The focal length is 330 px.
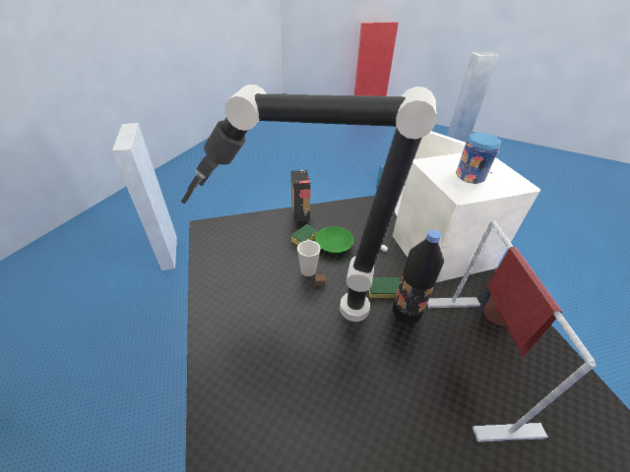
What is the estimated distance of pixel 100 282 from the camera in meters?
2.199

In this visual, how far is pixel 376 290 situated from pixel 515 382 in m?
0.420

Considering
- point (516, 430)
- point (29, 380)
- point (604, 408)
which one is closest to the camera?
point (516, 430)

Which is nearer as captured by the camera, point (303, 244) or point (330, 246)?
point (303, 244)

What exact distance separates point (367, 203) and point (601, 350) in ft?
5.648

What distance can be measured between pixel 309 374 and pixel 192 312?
0.393m

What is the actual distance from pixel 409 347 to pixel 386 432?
0.232 metres

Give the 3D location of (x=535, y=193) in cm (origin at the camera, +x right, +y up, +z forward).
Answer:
(61.6, 12.0, 93.2)

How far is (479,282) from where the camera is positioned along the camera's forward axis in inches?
43.09

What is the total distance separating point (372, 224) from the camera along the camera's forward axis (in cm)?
74.8

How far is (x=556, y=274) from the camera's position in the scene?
235.7cm

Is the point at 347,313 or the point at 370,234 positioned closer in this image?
the point at 370,234

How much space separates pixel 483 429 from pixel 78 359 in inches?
77.99

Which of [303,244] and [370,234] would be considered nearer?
[370,234]

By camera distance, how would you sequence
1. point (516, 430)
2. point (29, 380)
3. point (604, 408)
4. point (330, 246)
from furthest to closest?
point (29, 380) → point (330, 246) → point (604, 408) → point (516, 430)

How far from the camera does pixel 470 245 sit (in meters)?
1.006

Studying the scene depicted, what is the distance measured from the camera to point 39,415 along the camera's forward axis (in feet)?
5.213

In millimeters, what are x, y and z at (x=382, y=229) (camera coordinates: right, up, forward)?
(152, 14, 750)

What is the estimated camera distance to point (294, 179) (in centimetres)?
120.9

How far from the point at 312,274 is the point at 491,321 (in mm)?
555

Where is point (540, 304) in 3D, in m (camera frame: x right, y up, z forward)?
(0.435, -0.132, 0.641)

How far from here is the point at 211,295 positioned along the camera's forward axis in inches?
40.46

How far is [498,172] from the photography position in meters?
1.000
